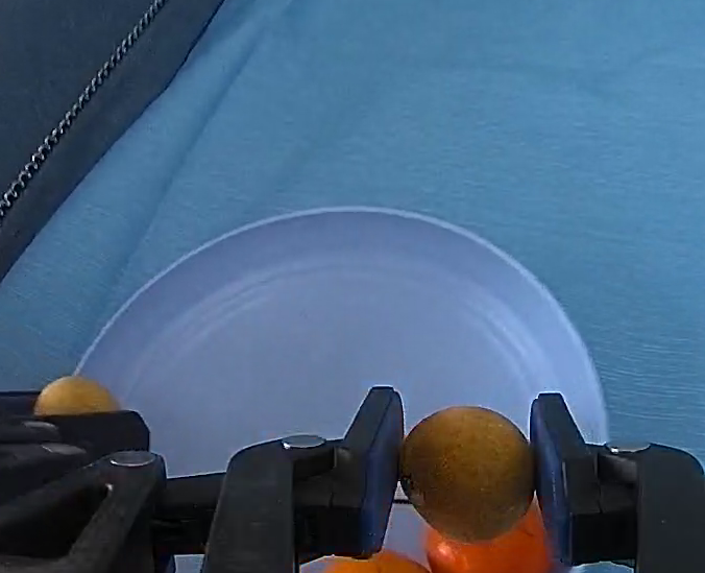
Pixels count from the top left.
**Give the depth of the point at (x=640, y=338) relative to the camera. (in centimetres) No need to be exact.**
Around 26 cm

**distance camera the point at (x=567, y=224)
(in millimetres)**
Around 298 mm

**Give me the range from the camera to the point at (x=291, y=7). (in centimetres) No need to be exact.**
Around 42 cm

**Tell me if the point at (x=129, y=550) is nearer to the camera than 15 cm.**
Yes

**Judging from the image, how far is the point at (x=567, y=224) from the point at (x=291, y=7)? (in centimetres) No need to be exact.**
Around 22 cm

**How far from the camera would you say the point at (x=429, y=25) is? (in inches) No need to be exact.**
Around 15 in

